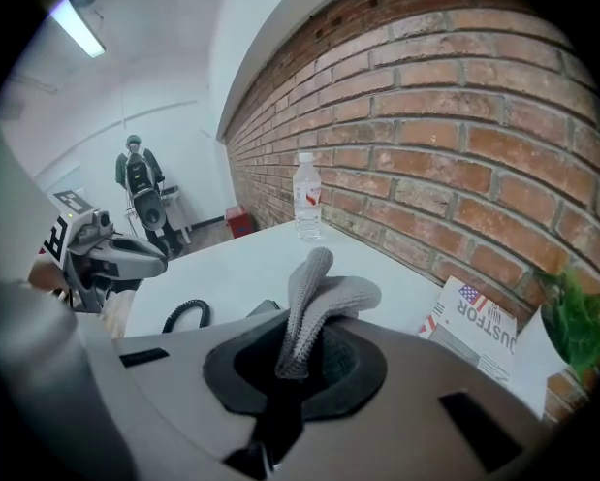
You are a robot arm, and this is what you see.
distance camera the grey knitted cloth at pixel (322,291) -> 101 millimetres.
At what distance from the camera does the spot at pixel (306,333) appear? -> 75 millimetres.
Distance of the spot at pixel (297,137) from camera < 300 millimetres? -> No.
